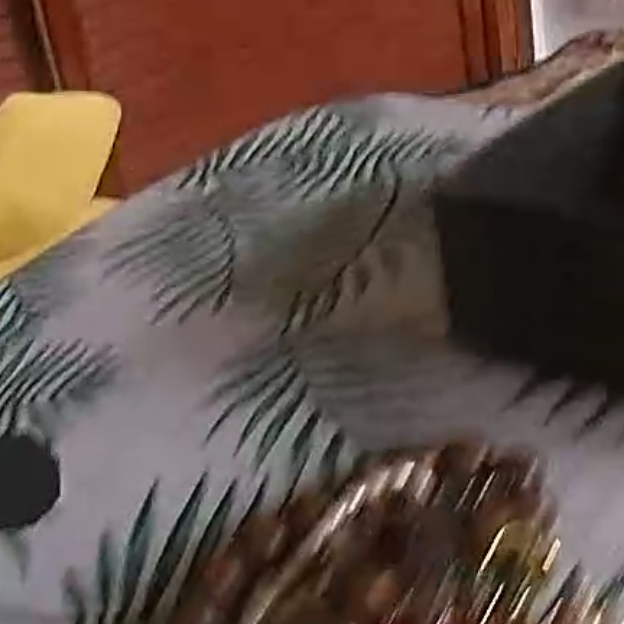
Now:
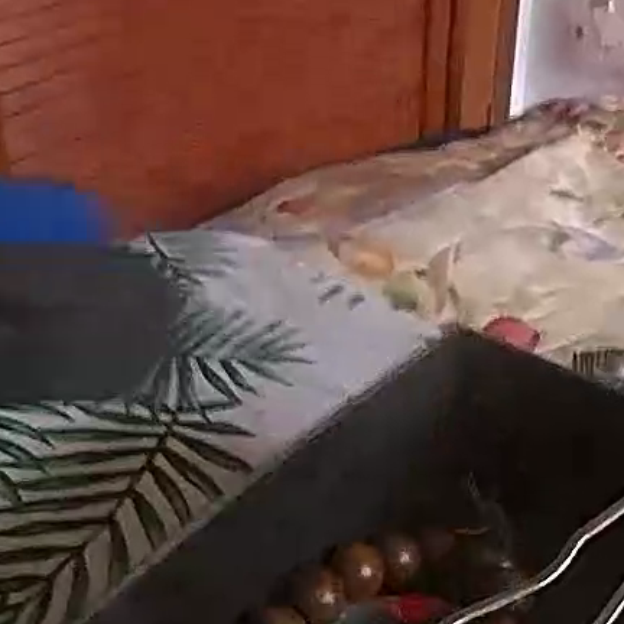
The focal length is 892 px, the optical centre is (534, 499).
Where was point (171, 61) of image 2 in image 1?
[241, 33]
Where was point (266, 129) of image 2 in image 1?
[332, 87]
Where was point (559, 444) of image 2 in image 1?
out of view
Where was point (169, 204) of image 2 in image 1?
hidden
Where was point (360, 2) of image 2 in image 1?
out of view
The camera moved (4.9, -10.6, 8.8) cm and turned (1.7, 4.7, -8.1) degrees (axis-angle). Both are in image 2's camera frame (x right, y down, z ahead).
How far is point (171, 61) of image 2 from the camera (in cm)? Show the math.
Same point in image 1: (241, 33)
Lens distortion: too large to triangulate
Depth ~ 83.6 cm
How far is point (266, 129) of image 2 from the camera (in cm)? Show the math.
Same point in image 1: (332, 87)
Lens distortion: too large to triangulate
Depth ~ 100.5 cm
